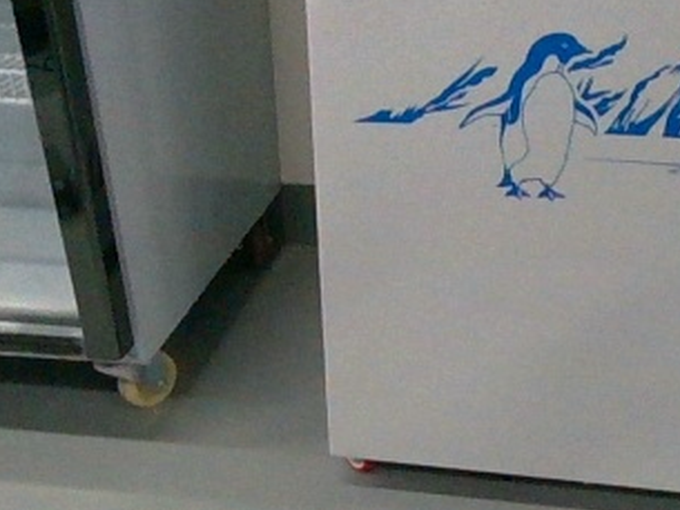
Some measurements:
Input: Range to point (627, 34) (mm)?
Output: Approx. 645 millimetres
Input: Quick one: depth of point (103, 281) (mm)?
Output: Approx. 845 millimetres
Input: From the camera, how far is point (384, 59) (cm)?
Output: Approx. 70.1 centimetres
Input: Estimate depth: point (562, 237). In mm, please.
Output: Approx. 718 millimetres
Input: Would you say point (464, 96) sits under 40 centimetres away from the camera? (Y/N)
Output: N
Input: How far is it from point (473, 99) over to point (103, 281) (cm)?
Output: Approx. 38.0 centimetres
